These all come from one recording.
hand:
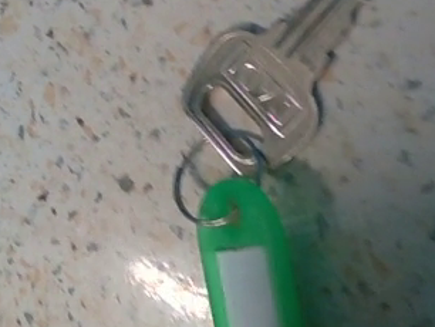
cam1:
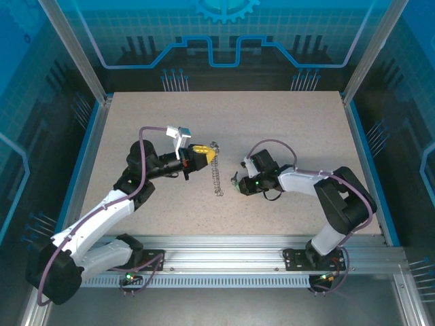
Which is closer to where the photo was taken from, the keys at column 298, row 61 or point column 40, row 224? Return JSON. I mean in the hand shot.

{"result": "keys at column 298, row 61"}

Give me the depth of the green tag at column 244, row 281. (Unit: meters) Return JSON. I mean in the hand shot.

{"result_m": 0.095}

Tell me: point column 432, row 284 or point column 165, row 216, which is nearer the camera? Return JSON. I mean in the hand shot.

{"result": "point column 432, row 284"}

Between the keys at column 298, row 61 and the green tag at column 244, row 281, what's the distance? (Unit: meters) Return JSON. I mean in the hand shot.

{"result_m": 0.039}

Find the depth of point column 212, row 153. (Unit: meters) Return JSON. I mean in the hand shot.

{"result_m": 0.104}

